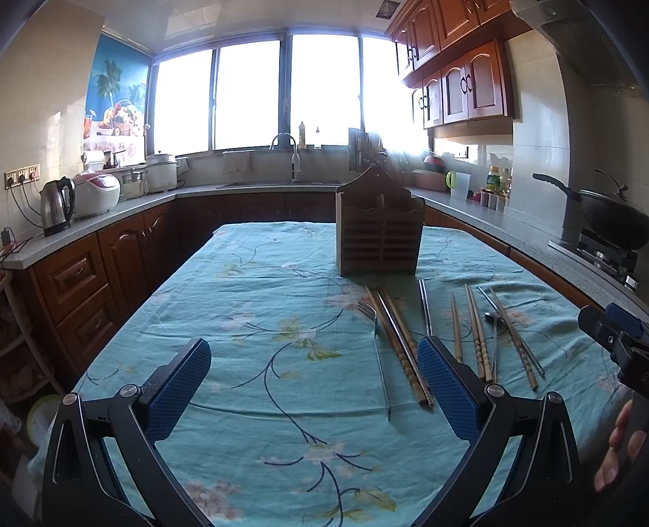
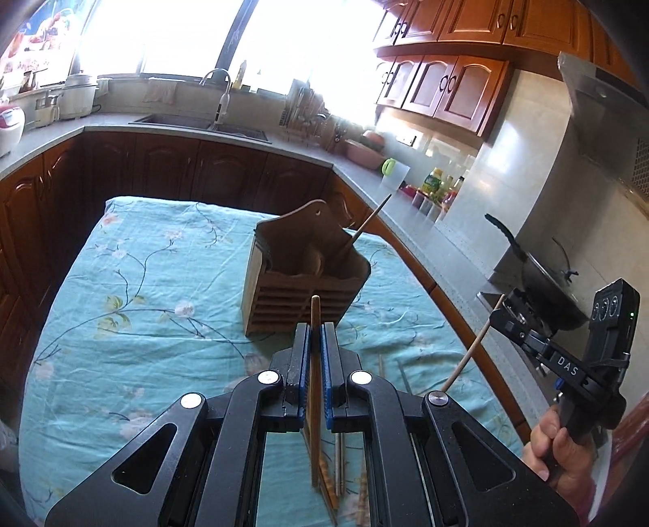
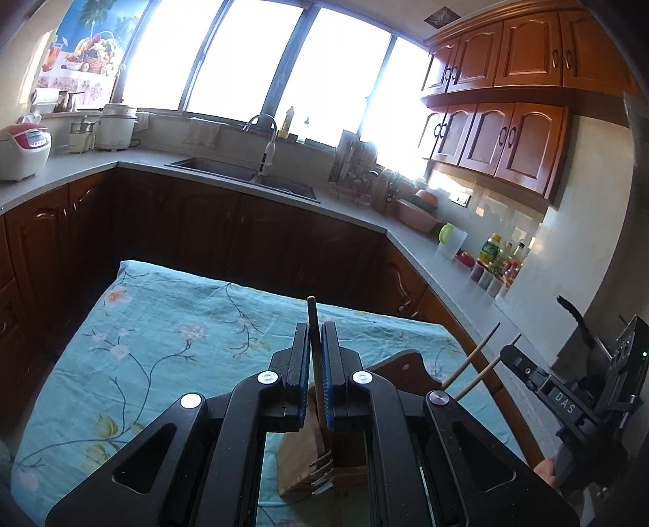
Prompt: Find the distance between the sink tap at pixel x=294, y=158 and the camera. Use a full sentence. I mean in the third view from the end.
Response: Along the camera's viewing axis, the sink tap at pixel x=294, y=158 is 167.3 cm out.

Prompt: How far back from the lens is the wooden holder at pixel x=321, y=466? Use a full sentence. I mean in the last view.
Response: Judging by eye, the wooden holder at pixel x=321, y=466 is 12.3 cm from the camera.

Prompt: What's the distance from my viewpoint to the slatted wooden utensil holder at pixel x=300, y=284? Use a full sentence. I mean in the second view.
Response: Along the camera's viewing axis, the slatted wooden utensil holder at pixel x=300, y=284 is 29.7 cm out.

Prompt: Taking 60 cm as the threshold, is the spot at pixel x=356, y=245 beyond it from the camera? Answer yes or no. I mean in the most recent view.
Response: yes

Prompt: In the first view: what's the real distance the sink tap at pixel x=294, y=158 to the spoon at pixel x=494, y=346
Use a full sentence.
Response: The actual distance between the sink tap at pixel x=294, y=158 and the spoon at pixel x=494, y=346 is close to 171.9 cm.

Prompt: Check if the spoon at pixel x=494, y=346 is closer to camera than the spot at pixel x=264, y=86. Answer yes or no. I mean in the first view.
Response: yes

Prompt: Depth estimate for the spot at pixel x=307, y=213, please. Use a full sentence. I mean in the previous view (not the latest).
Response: From where the picture was taken, the spot at pixel x=307, y=213 is about 31.1 cm away.

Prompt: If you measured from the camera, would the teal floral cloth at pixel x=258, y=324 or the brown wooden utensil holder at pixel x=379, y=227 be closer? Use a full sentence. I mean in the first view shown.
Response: The nearer to the camera, of the teal floral cloth at pixel x=258, y=324 and the brown wooden utensil holder at pixel x=379, y=227, is the teal floral cloth.

